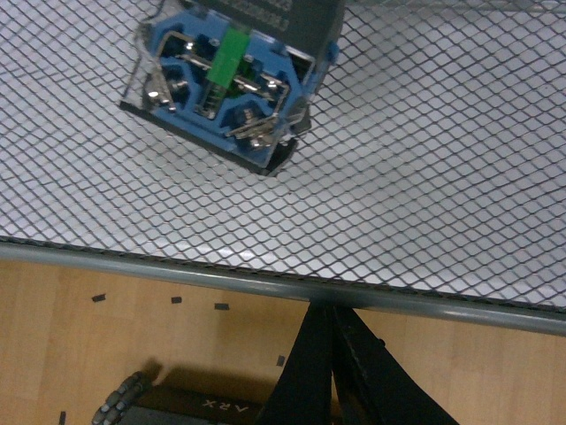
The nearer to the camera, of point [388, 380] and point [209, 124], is point [388, 380].
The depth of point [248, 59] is 8.5 cm.
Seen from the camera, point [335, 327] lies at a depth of 8.2 cm.
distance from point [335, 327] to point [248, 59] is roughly 6.7 cm
